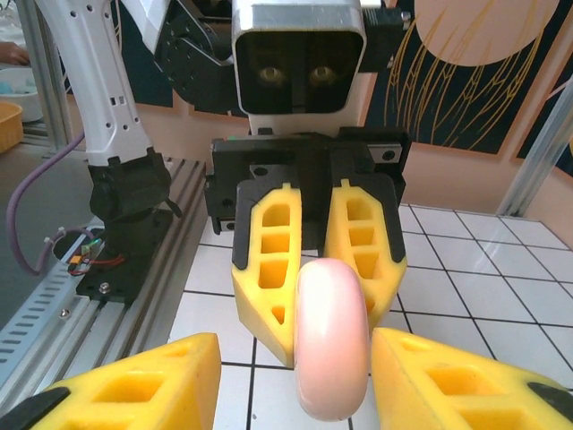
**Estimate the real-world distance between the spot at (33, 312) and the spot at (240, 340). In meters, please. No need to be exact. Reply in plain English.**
Between the spot at (33, 312) and the spot at (240, 340), the distance is 0.24 m.

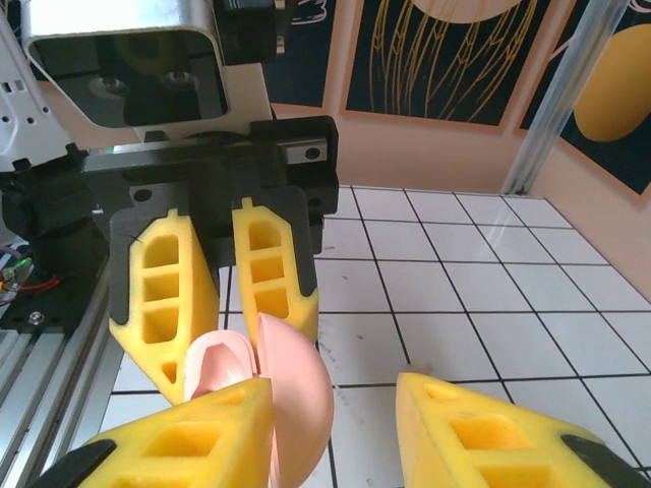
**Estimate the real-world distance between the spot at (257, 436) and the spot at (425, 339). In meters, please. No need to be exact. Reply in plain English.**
Between the spot at (257, 436) and the spot at (425, 339), the distance is 0.42 m.

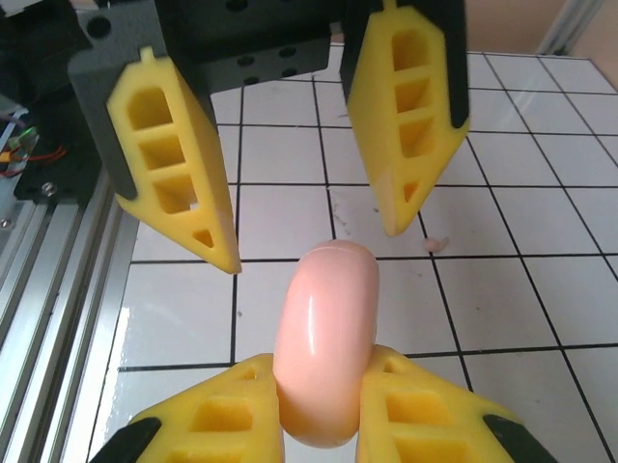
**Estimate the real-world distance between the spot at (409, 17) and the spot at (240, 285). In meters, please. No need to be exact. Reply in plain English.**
Between the spot at (409, 17) and the spot at (240, 285), the distance is 0.29 m.

